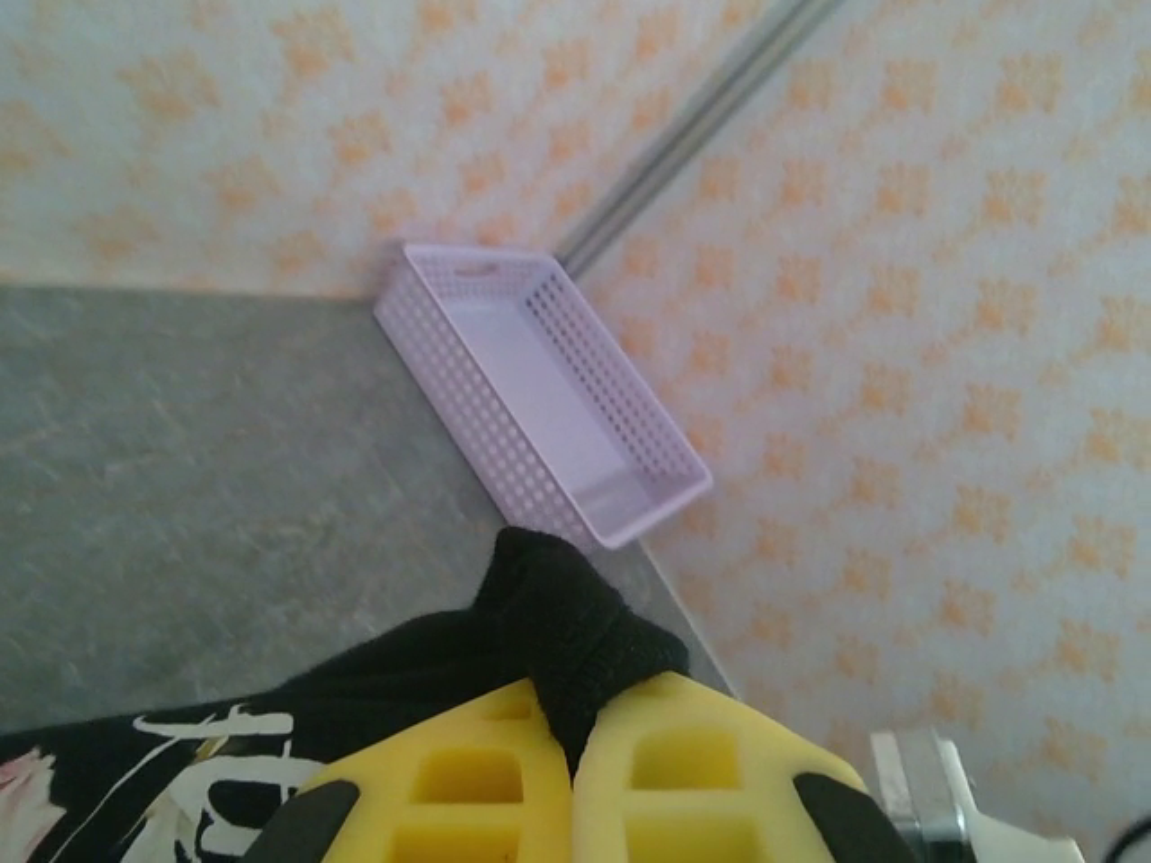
Q: Would you mind estimating how wide the basket is (centimeters)? Just the number.
A: 33.9
Q: From this vantage point, how far off is the basket (centimeters)? Just the number.
A: 78.3
